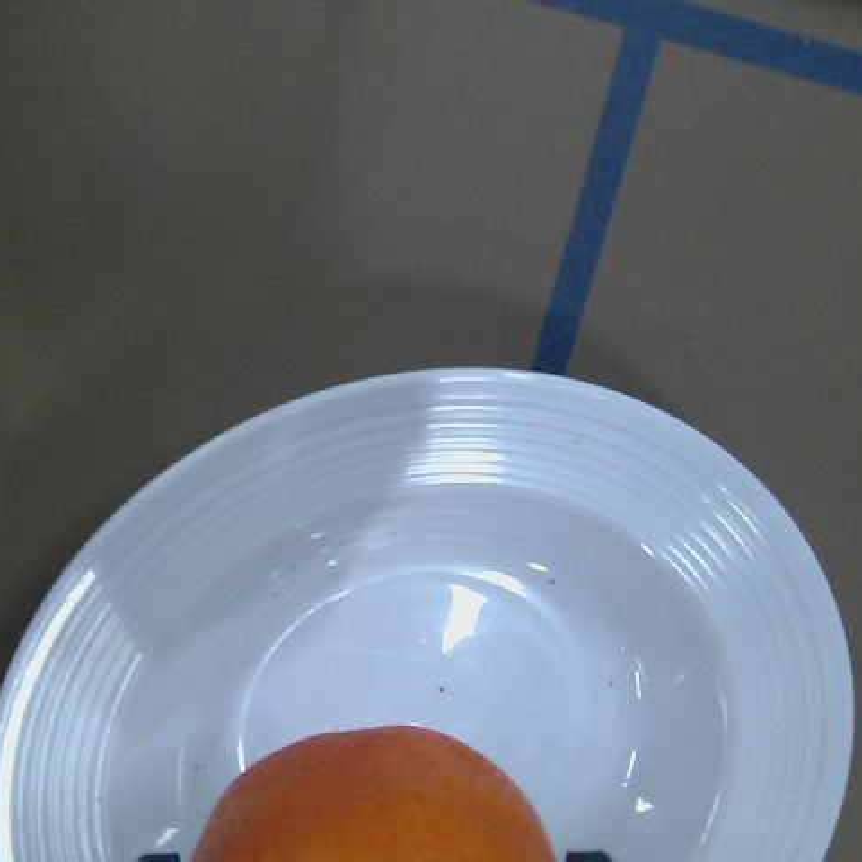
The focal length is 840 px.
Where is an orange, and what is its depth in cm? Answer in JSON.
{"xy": [376, 801], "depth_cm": 13.9}
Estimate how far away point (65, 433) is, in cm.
21.6
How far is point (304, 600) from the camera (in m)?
0.217
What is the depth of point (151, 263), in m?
0.210
